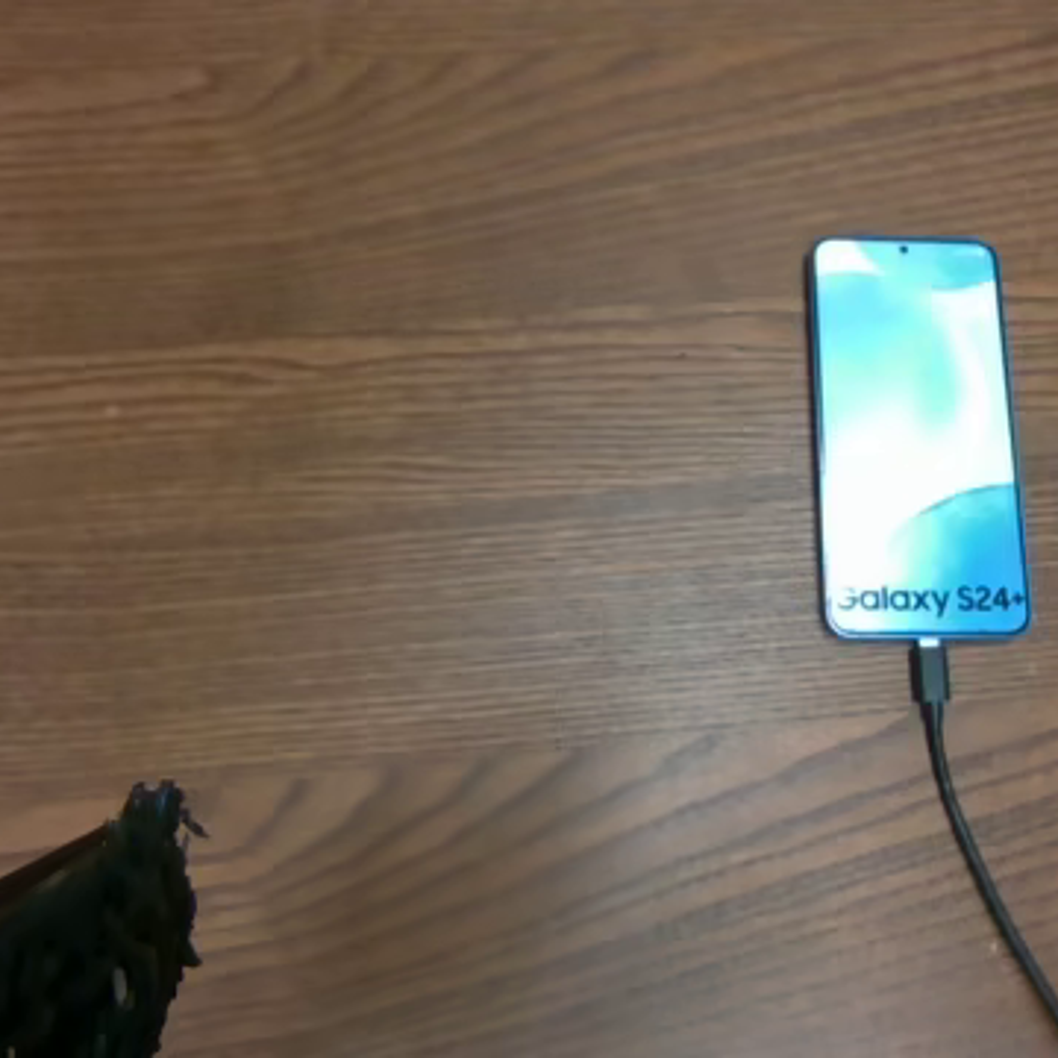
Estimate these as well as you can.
Quick question, how long is the phone seen at (x=915, y=398) (centimetres)? Roughly is fine. -> 16 cm
